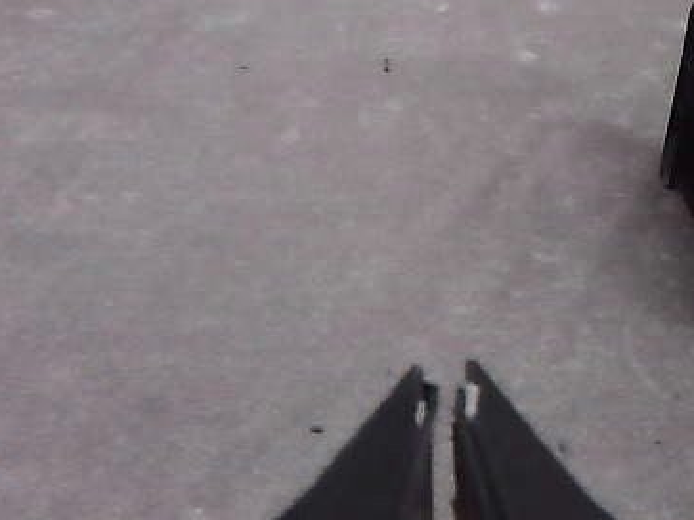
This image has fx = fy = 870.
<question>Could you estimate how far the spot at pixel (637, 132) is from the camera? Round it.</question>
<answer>I'd say 39 cm.</answer>
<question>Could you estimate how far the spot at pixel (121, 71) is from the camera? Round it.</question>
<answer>I'd say 46 cm.</answer>
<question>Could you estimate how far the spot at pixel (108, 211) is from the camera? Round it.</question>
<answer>I'd say 36 cm.</answer>
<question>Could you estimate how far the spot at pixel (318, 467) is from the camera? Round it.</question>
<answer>I'd say 26 cm.</answer>
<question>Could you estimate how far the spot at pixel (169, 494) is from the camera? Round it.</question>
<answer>I'd say 25 cm.</answer>
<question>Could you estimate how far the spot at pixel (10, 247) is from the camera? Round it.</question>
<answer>I'd say 35 cm.</answer>
